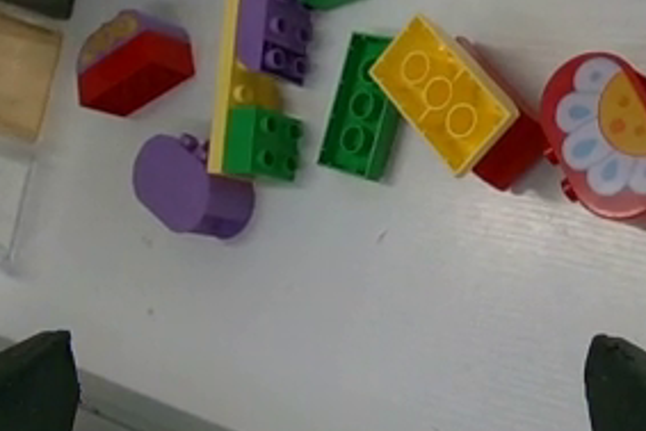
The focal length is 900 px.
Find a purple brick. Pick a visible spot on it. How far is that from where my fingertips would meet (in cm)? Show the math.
Where the fingertips would meet: pixel (327, 355), depth: about 14.9 cm
Purple brick: pixel (275, 23), depth: about 41.9 cm
Ahead = object depth - fingertip depth = 41.9 - 14.9 = 27.0 cm
Right of the fingertips: about -3.5 cm
Down from the fingertips: about -12.0 cm
Total distance = sqrt(ahead^2 + right^2 + down^2) = sqrt(27.0^2 + (-3.5)^2 + (-12.0)^2) = 29.8 cm
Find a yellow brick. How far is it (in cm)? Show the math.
Position in the image: (446, 96)
Opposite edges: (410, 122), (476, 62)
Size in pixels = sqrt((476 - 410)^2 + (122 - 62)^2) = 89 px
Actual size: about 3.5 cm
Distance = focal length * actual size / size in pixels = 900 * 3.5 / 89 = 35.4 cm
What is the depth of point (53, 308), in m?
0.555
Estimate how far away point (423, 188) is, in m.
0.389
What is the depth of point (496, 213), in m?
0.365
